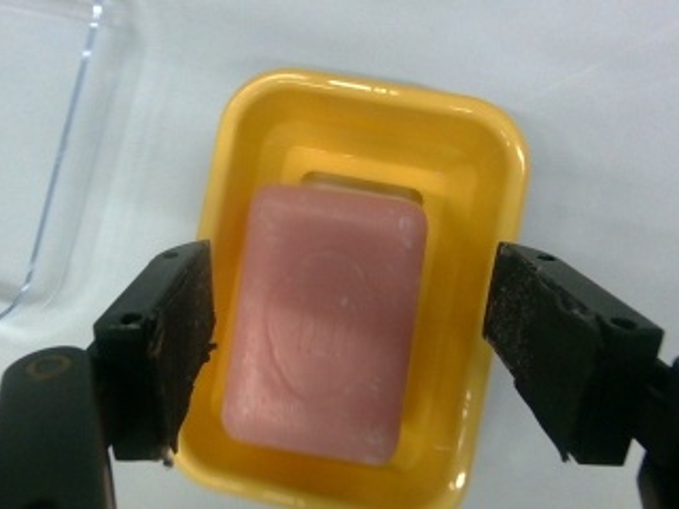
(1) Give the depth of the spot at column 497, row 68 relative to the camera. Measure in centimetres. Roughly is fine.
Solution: Estimated at 17 centimetres.
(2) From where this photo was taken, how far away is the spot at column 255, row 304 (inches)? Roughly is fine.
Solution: I'd estimate 5 inches.
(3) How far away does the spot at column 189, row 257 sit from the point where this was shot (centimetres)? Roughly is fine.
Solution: Roughly 9 centimetres.
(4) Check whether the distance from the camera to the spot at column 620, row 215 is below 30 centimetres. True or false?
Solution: True
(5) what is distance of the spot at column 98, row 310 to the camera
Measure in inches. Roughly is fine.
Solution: The spot at column 98, row 310 sits about 7 inches away.
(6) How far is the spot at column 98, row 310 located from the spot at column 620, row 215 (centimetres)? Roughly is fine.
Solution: Approximately 20 centimetres.
